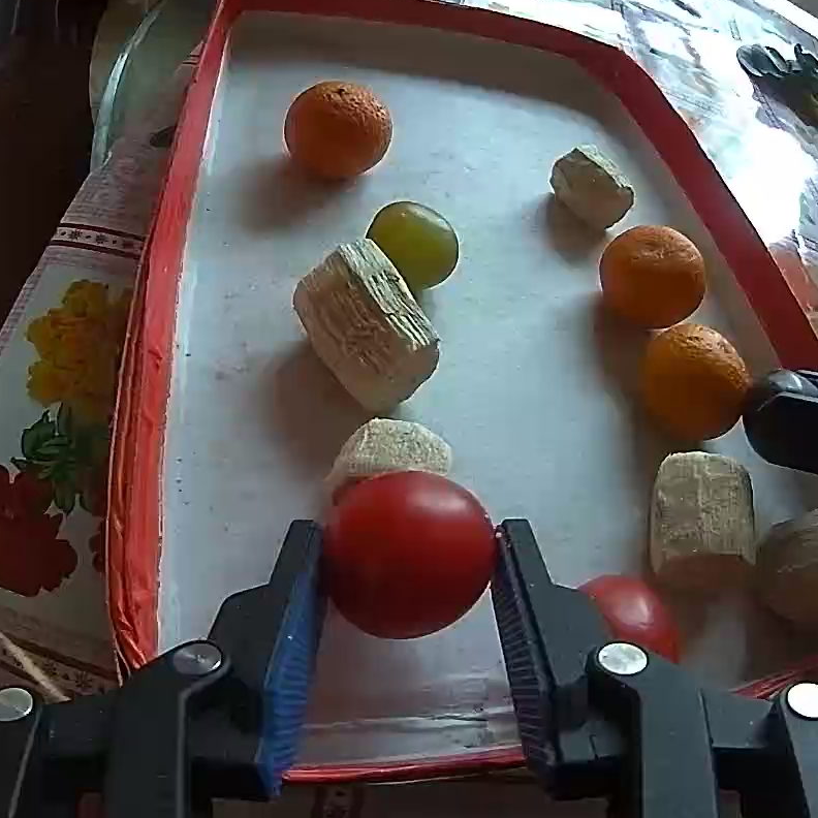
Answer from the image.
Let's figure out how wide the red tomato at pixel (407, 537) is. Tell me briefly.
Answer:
To grasp the red tomato at pixel (407, 537), the gripper must open about 3.1 cm.
